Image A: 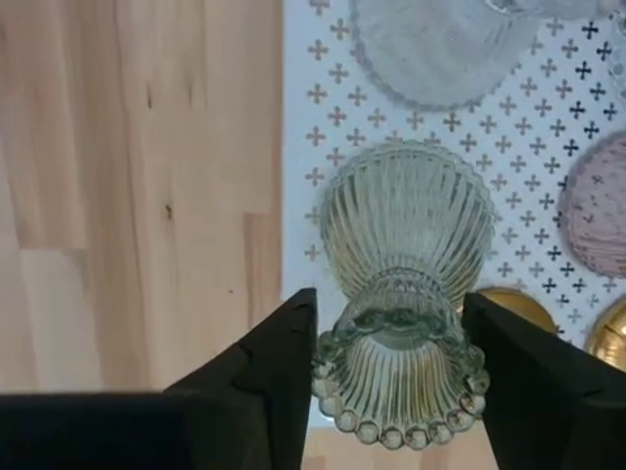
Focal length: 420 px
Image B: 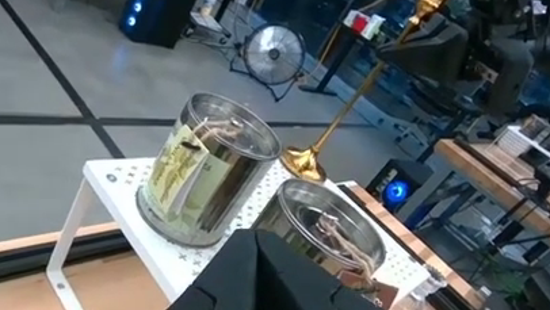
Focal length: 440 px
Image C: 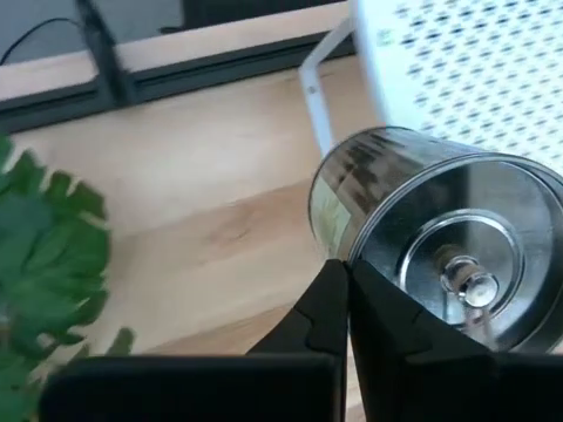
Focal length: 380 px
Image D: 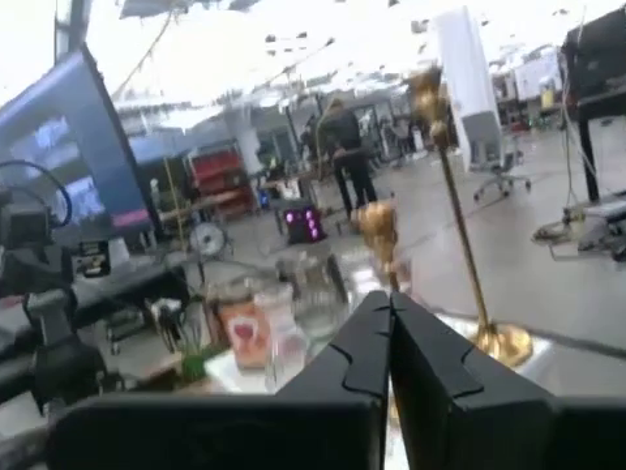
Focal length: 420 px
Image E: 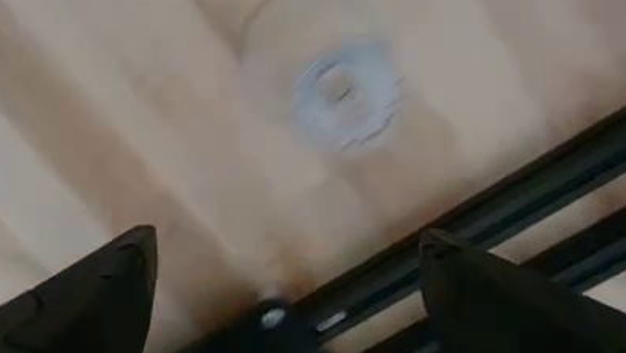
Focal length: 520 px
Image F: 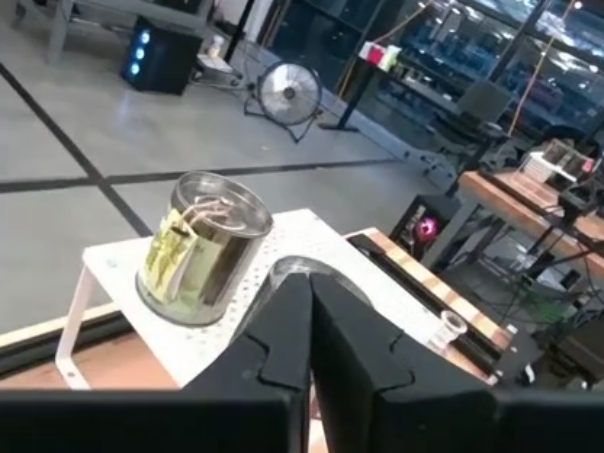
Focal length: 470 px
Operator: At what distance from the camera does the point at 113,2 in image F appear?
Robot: 355.1 cm
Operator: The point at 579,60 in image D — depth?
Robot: 295.7 cm
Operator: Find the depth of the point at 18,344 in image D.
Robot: 108.5 cm
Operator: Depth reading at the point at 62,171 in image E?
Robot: 24.3 cm
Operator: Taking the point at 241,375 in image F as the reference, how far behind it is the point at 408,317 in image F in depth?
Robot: 46.2 cm
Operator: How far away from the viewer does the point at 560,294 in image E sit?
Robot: 8.1 cm
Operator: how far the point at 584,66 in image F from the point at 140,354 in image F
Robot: 473.8 cm
